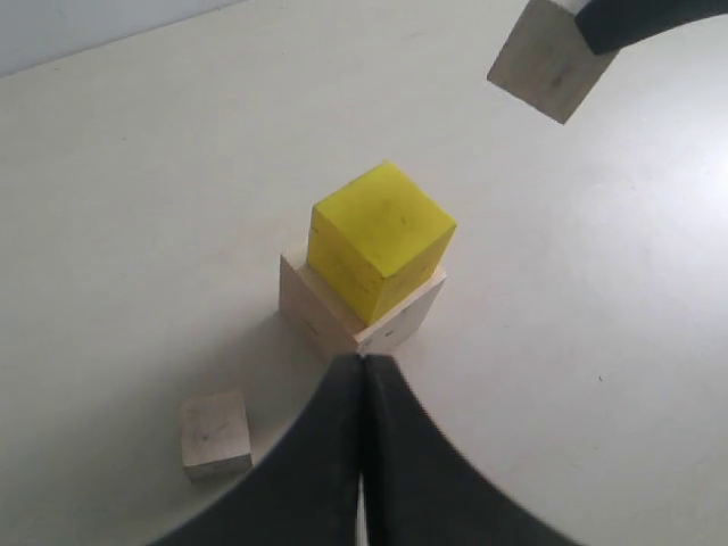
between pixel (398, 311) and pixel (329, 190) which is further from camera
pixel (329, 190)
Pixel (329, 209) is how far from the camera (mm)? Digits only.
313
Can you tell if pixel (237, 321) is closer to the camera than pixel (334, 316)?
no
dist pixel (247, 123) to pixel (334, 316) (mm)? Digits only.
261
Does pixel (247, 123) fall at a range of less than 230 millimeters from the camera?
no
Distance of pixel (274, 267) from the lens (mm)? Digits only.
450
